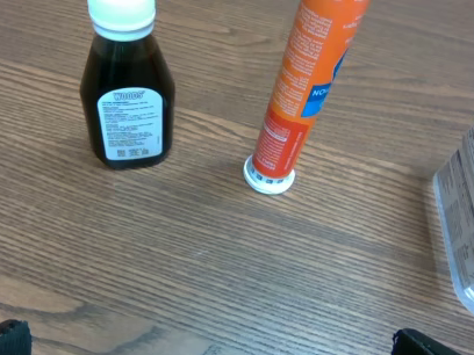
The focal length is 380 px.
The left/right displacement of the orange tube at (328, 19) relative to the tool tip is 5 cm right.
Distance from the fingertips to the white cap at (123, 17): 14 cm.
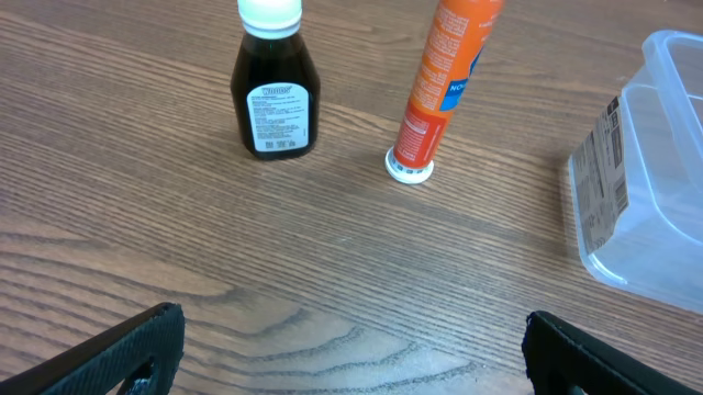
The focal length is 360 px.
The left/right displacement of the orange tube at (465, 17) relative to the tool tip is 5 cm right.
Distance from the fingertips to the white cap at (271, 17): 14 cm.
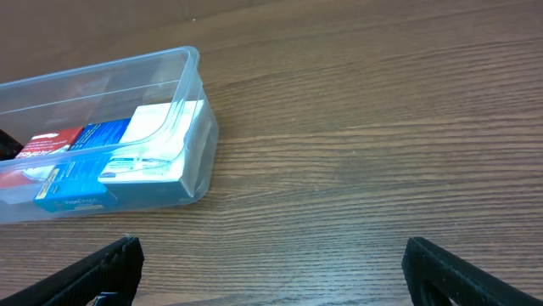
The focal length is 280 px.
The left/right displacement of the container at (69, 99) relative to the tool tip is 23 cm left.
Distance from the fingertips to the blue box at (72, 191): 24 cm.
